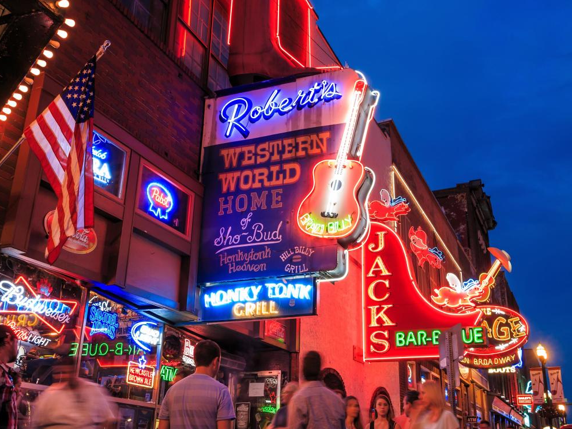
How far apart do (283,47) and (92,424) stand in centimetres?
1097

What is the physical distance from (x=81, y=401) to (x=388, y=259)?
11.8 metres

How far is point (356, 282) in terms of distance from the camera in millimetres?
16283

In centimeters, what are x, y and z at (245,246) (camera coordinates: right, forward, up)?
(-65, 1002, -51)

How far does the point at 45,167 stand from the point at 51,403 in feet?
10.4

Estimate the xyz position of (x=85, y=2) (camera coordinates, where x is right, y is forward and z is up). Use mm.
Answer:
(-2933, 9200, 3093)

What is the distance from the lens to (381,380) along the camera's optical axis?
17.2 metres

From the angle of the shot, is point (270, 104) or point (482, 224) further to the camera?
point (482, 224)

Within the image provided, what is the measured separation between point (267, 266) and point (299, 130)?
2498mm

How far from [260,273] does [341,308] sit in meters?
5.85

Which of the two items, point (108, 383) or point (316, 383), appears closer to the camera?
point (316, 383)

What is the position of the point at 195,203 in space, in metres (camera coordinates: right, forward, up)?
(-1.54, 10.72, 0.19)

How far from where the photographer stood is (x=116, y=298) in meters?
9.27

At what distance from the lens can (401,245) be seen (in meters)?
15.9

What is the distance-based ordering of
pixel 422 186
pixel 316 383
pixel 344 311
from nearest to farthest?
pixel 316 383, pixel 344 311, pixel 422 186

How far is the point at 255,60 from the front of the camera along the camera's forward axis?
1254 cm

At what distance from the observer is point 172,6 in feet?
38.3

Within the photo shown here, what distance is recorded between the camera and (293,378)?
39.9 feet

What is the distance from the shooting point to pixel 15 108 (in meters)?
7.80

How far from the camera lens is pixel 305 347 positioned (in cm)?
1290

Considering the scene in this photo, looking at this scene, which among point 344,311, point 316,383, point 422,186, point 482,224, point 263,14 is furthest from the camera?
point 482,224

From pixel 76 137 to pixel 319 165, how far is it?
4.07 meters

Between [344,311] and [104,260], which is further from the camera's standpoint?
[344,311]
